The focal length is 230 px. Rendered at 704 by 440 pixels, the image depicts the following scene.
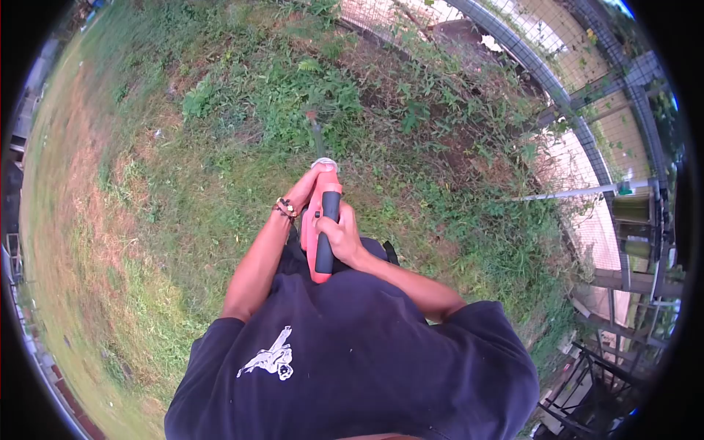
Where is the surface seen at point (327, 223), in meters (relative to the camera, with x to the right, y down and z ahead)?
(-0.027, 0.016, 0.334)

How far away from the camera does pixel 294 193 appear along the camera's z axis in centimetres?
42.7

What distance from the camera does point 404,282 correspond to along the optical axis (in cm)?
36.5

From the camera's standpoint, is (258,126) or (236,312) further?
(258,126)

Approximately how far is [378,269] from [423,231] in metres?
1.054

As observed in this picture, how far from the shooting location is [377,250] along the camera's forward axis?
57.8 centimetres

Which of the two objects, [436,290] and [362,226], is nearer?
[436,290]

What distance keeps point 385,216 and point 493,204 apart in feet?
2.136

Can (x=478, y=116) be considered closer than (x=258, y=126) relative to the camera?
Yes

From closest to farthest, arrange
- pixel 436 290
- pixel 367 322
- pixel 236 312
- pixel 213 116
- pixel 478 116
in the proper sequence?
pixel 367 322 < pixel 236 312 < pixel 436 290 < pixel 478 116 < pixel 213 116

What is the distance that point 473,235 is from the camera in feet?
4.370

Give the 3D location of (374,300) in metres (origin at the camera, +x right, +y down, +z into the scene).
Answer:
(0.038, 0.115, 0.280)

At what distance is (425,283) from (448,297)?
0.173 feet

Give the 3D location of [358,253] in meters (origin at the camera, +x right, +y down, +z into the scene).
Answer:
(0.021, 0.066, 0.366)

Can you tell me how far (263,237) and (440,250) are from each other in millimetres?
1253

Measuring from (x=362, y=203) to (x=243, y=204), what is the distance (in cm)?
71.3

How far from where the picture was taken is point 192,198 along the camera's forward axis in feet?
4.091

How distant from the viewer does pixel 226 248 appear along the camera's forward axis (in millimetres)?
1267

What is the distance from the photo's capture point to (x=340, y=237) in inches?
12.98

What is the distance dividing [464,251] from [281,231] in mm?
1299

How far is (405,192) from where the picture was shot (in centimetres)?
135.1

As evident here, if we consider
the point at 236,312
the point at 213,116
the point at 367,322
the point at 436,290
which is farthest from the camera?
the point at 213,116

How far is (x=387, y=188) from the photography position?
134.3 centimetres
